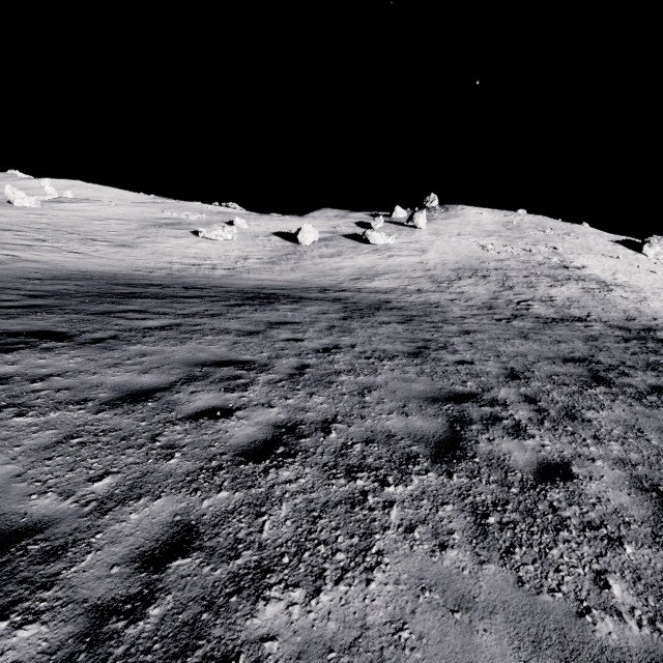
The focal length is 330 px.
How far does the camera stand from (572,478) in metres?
3.70

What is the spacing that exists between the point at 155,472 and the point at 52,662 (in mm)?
1476

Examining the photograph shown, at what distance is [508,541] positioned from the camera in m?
2.73

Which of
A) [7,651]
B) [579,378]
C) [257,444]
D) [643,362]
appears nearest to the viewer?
[7,651]

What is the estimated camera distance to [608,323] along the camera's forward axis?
51.5 ft

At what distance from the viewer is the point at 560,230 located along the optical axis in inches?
2164

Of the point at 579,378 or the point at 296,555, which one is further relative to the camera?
the point at 579,378

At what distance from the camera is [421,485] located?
3.31m

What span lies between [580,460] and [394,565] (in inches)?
122

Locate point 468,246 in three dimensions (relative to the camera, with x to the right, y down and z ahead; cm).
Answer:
(1654, -1030, 3994)

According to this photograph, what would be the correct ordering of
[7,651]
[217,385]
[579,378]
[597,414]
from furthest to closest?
[579,378]
[597,414]
[217,385]
[7,651]

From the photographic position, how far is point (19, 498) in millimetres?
2617

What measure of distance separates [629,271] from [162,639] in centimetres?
5200

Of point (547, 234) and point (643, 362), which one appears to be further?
point (547, 234)

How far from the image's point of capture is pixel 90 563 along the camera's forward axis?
2172mm

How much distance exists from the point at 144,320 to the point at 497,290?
21685 mm

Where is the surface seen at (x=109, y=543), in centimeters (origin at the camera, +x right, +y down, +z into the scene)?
(-156, 149, 232)

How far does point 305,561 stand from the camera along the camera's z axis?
2.35 m

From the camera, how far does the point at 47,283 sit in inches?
507

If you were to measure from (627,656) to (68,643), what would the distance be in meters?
3.16

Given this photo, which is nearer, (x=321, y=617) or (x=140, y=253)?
(x=321, y=617)

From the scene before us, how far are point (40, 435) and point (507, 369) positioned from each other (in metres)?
8.16

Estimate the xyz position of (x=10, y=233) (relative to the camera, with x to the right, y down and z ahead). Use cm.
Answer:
(-2507, -766, 2592)
